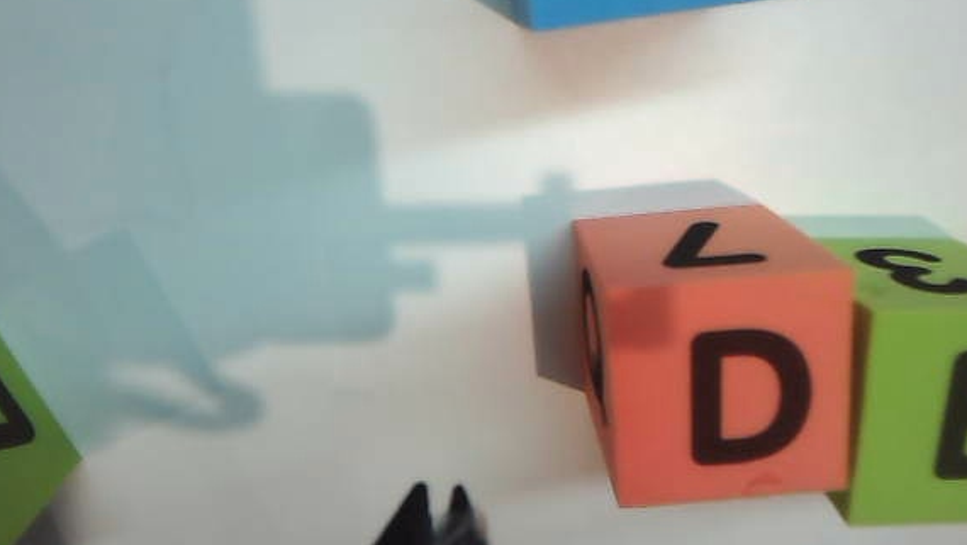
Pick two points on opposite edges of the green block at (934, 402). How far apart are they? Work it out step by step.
Actual size ≈ 7.1 cm
Edges: (929, 237), (939, 521)
Size in the image = √((939 - 929)² + (521 - 237)²) = 284 px
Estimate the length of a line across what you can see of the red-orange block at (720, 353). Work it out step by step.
Actual size ≈ 6.8 cm
Edges: (709, 210), (732, 496)
Size in the image = √((732 - 709)² + (496 - 210)²) = 287 px
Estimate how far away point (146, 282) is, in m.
0.199
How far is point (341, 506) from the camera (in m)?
0.219
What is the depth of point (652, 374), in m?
0.157
